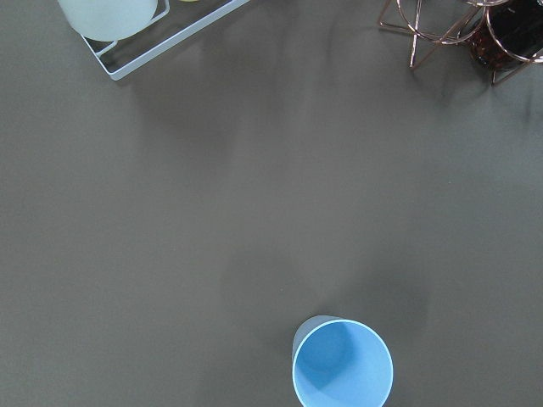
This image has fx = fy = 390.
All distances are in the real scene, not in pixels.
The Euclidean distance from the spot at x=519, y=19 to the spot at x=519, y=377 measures 34 cm.
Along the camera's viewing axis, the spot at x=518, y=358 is 39 cm out.
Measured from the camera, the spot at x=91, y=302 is 37 cm away.
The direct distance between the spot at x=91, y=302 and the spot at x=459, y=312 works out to 35 cm.
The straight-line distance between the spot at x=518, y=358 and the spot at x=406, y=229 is 17 cm.
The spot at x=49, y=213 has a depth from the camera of 37 cm.
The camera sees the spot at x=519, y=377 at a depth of 39 cm.
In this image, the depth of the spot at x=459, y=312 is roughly 39 cm.
